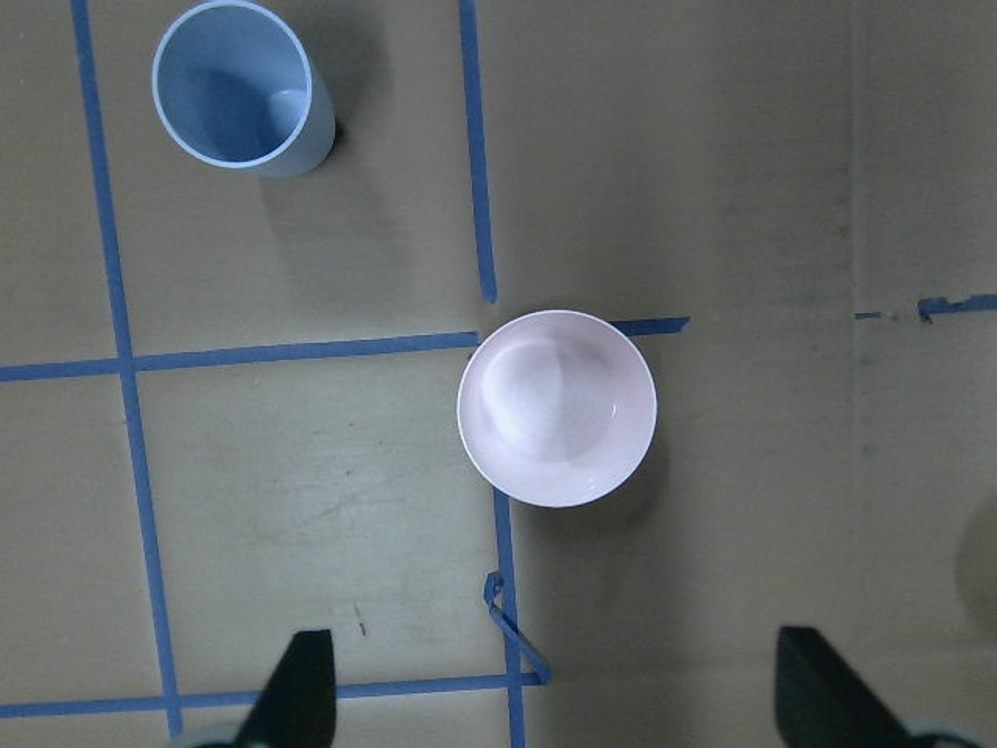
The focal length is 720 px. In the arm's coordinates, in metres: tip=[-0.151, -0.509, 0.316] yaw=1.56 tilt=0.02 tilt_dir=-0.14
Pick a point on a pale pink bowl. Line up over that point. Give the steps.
Pale pink bowl: pixel (558, 410)
Going straight down, the gripper lands at: (523, 404)
Offset right in the image ≈ 0.023 m
Offset up in the image ≈ -0.005 m
Image right, in the arm's axes = (cos(yaw), sin(yaw)) = (cos(1.56), sin(1.56)) = (0.011, 1.000)
Image up, in the arm's axes = (-sin(yaw), cos(yaw)) = (-1.000, 0.011)
Move = offset right * image right + offset up * image up = 0.023 * (0.011, 1.000) + (-0.005) * (-1.000, 0.011) = (0.005, 0.023) m
Target = tip + move = (-0.151, -0.509) + (0.005, 0.023) = (-0.146, -0.486) m
Distance to move = sqrt(0.005^2 + 0.023^2) = 0.024 m
Already lined up (within 0.02 m)? 0.024 >= 0.02, so no
